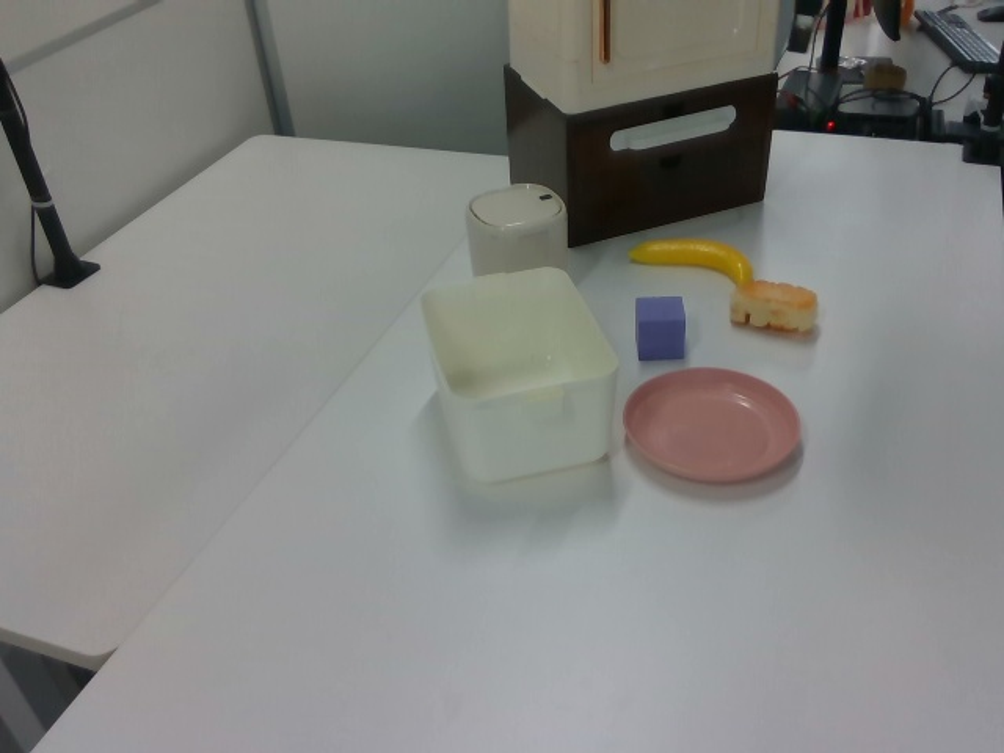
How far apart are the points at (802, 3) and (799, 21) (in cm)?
2.5
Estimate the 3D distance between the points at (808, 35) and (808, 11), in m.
0.03
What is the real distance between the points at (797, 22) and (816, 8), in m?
0.03
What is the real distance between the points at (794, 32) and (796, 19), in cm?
1.3
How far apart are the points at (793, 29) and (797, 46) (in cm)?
1.8
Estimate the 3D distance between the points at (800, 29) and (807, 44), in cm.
1.9
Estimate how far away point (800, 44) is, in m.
0.99
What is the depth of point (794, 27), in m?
0.99
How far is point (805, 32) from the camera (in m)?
0.98
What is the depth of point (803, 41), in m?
0.98
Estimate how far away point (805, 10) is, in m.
0.96
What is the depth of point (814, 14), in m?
0.97
